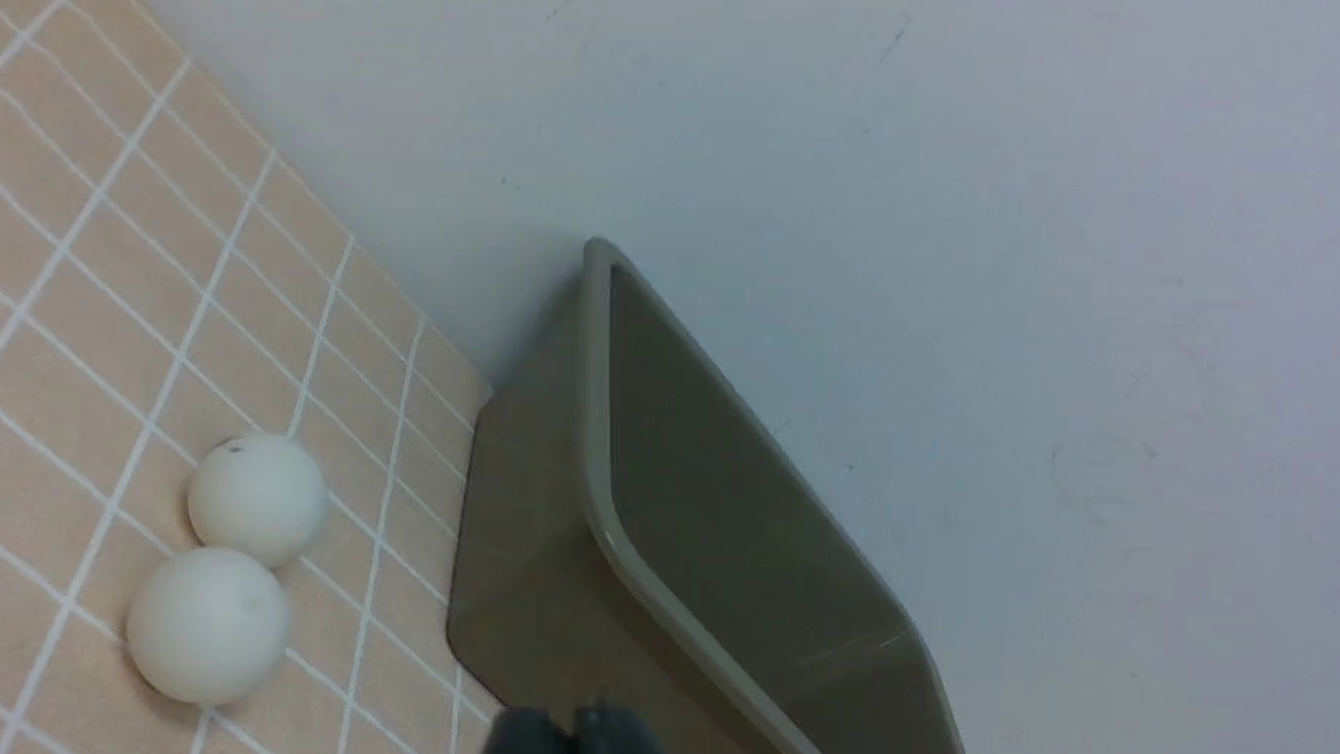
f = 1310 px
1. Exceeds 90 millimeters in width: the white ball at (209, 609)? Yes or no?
no
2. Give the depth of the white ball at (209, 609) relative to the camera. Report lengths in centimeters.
32 centimeters
